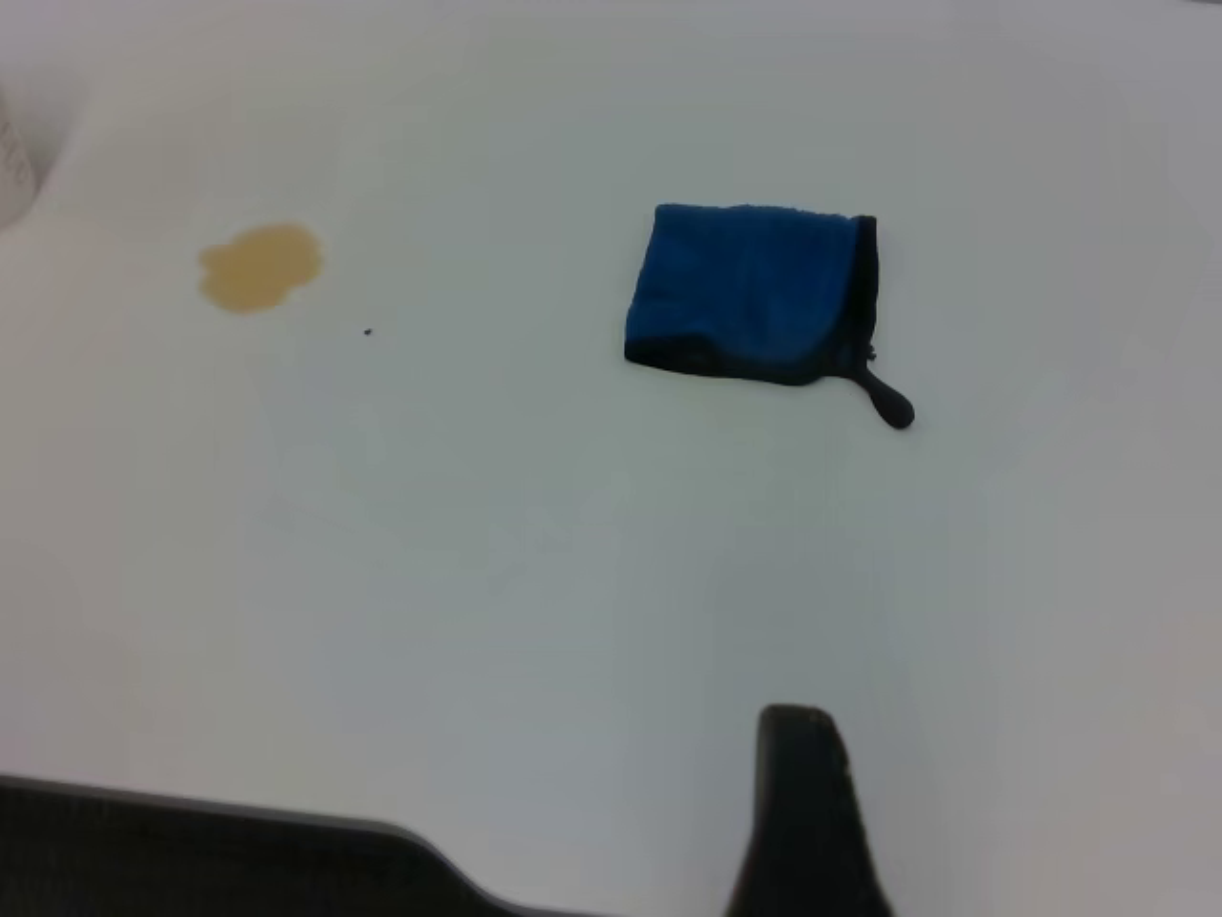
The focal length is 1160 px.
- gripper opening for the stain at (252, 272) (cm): 6.5
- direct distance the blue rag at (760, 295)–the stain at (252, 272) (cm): 26.8
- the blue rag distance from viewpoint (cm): 59.5
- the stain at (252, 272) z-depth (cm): 62.0
